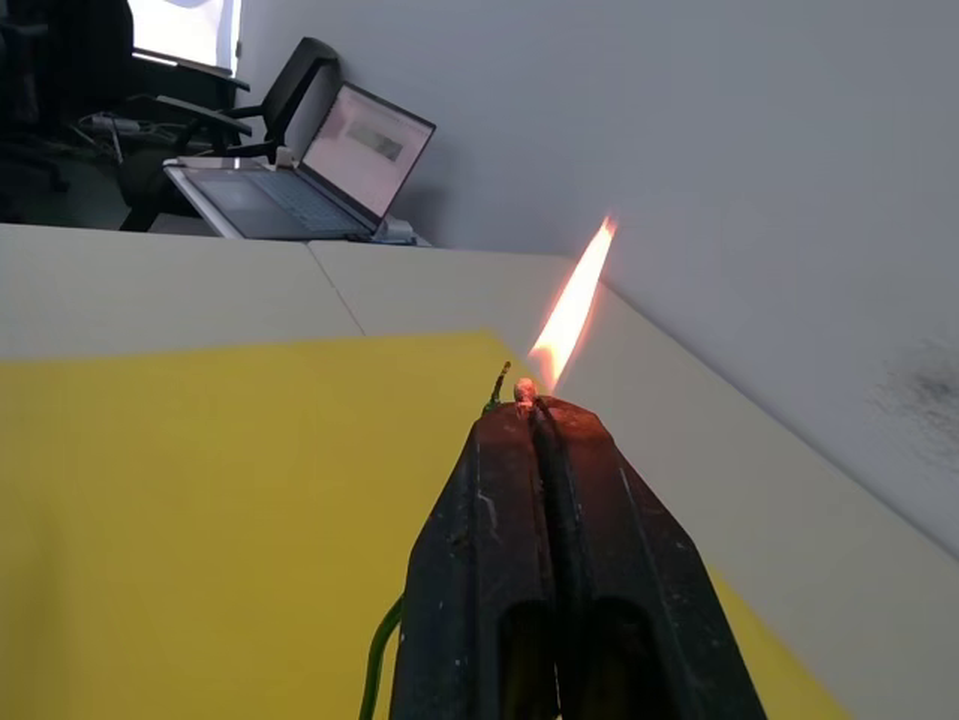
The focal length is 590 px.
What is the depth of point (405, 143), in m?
1.052
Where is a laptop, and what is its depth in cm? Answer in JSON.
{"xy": [367, 146], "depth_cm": 110.4}
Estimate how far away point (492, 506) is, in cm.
6.8
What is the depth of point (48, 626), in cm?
22.0
